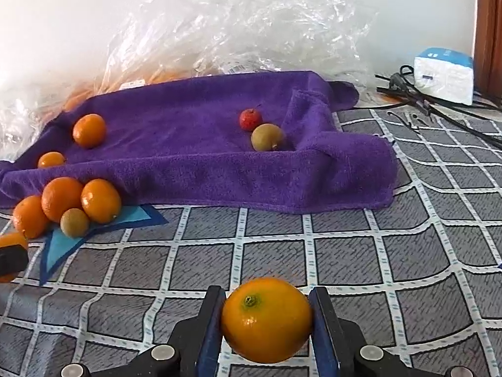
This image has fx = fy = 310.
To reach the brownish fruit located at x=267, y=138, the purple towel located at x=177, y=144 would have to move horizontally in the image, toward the right.
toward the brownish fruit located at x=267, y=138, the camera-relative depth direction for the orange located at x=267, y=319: farther
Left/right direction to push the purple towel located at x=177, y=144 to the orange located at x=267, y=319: right.
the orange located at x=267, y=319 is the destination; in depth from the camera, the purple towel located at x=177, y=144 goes closer
